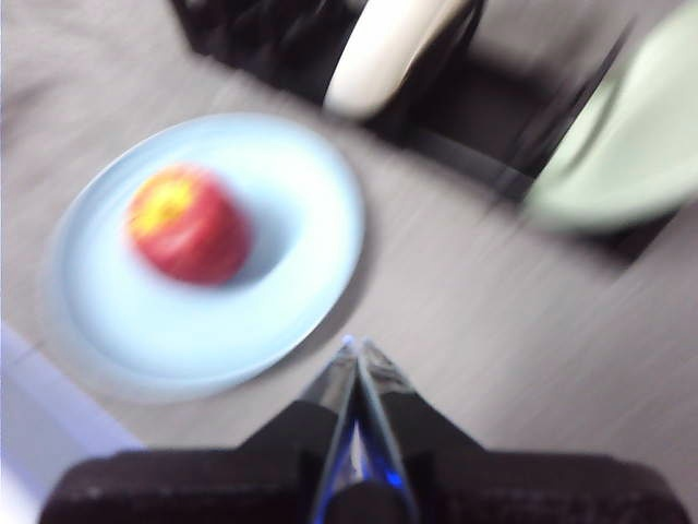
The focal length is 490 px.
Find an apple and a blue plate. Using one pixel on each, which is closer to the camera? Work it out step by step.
Apple: at (188, 226), depth ≈ 27.2 cm
Blue plate: at (151, 337), depth ≈ 31.0 cm
Compare the depths: 27.2 < 31.0
Closer to the camera: apple
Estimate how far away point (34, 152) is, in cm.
39.6
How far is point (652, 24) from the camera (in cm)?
43.5
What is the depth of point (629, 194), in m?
0.225
